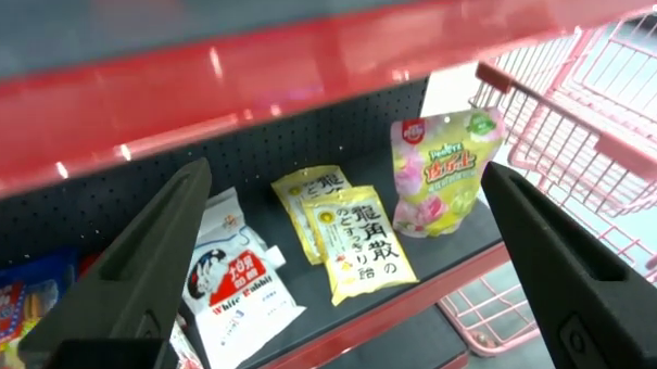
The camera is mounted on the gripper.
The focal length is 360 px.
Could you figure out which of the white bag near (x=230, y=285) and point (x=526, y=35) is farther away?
the white bag near (x=230, y=285)
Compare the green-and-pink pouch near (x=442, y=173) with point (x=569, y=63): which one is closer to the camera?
the green-and-pink pouch near (x=442, y=173)
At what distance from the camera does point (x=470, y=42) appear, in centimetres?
21.7 centimetres
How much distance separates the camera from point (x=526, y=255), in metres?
0.103 metres
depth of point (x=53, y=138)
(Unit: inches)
5.5 inches
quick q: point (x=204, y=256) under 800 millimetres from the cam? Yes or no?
yes
